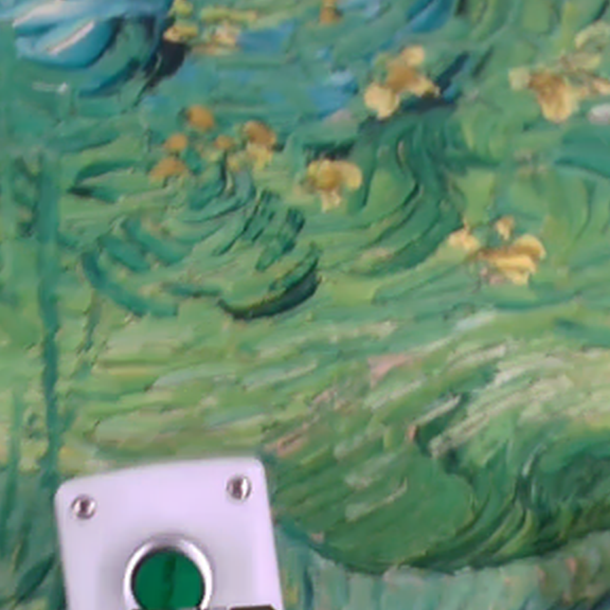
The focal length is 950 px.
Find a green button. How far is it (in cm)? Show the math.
Location: (166, 581)
Edges: (132, 581), (202, 581)
Size in the image = 202 - 132 = 70 px
Real size ~ 2.2 cm
Depth = focal length * real size / size in the image = 950 * 2.2 / 70 = 29.9 cm
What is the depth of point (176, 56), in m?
0.391
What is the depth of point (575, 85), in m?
0.386
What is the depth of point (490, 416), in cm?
38.6
